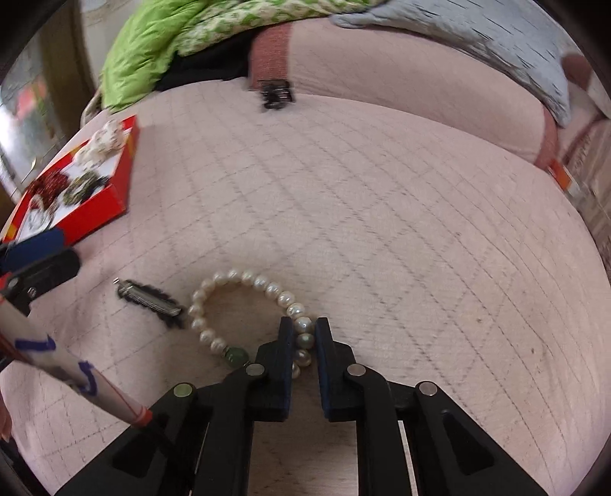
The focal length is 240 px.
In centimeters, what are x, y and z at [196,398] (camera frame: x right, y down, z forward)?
(-3.5, 4.6, 6.3)

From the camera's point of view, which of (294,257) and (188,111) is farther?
(188,111)

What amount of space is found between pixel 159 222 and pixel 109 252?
0.055 metres

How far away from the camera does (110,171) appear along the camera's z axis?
20.8cm

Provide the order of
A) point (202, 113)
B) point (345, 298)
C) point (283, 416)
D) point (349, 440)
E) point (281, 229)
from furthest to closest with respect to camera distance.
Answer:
point (202, 113) > point (281, 229) > point (345, 298) > point (349, 440) > point (283, 416)

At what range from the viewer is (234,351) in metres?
0.114

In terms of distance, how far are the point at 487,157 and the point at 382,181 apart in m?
0.272

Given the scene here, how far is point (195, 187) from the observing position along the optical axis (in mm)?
193

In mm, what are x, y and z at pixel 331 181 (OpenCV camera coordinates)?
(27, -72, 199)

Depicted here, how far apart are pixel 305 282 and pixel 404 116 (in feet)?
1.206

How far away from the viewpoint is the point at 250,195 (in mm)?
187

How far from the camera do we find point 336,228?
0.170 m

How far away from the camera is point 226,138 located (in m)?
0.245

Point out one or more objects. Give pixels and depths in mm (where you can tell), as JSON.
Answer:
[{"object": "black hair clip", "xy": [151, 301], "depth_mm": 127}, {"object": "white pearl bracelet", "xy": [244, 305]}]

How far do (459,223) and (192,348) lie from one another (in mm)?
235

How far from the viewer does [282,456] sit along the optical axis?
8.7cm

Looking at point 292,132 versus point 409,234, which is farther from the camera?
point 292,132

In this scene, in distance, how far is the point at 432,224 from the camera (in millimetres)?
177
